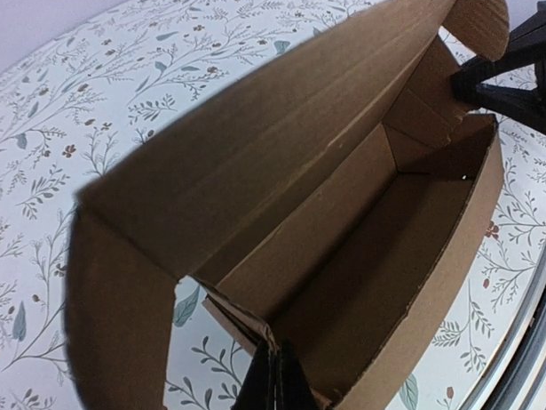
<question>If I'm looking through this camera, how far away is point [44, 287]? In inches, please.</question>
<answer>7.4</answer>
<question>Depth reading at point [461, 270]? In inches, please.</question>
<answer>5.2</answer>
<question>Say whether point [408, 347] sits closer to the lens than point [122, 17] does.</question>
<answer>Yes</answer>
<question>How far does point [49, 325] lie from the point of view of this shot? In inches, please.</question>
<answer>6.8</answer>
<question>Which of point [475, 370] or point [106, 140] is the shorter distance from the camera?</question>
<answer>point [475, 370]</answer>
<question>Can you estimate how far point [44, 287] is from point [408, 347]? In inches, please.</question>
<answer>9.8</answer>
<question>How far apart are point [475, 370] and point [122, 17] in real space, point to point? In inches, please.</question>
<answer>24.6</answer>
